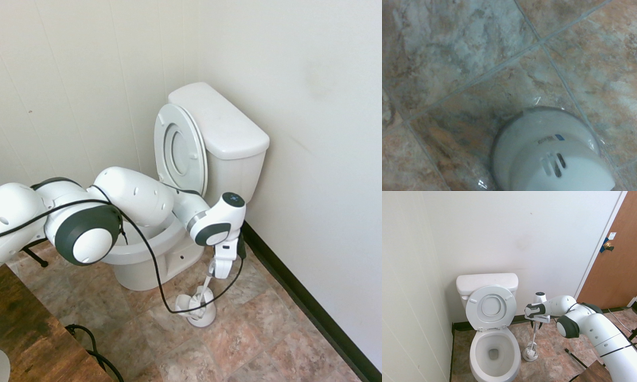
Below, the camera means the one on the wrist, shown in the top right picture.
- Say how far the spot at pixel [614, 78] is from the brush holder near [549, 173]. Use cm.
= 21.0
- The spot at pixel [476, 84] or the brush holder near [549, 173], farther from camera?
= spot at pixel [476, 84]
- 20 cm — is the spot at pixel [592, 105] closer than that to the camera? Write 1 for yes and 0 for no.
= 0
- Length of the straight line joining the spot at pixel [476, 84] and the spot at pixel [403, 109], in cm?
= 9.6
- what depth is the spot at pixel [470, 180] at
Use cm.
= 49.1
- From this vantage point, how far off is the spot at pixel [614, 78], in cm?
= 48.2
